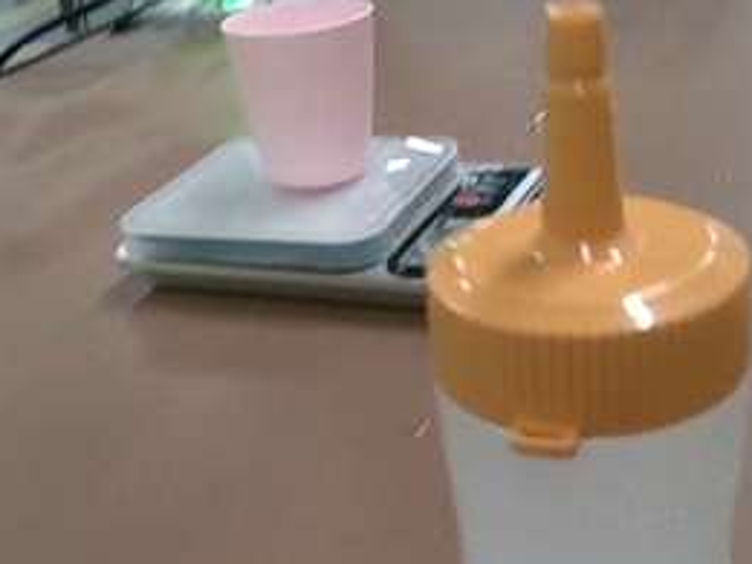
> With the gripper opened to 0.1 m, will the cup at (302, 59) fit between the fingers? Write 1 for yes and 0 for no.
1
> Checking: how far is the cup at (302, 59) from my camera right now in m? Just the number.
0.53
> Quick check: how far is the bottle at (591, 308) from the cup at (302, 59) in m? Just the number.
0.39
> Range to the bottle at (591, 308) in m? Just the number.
0.16
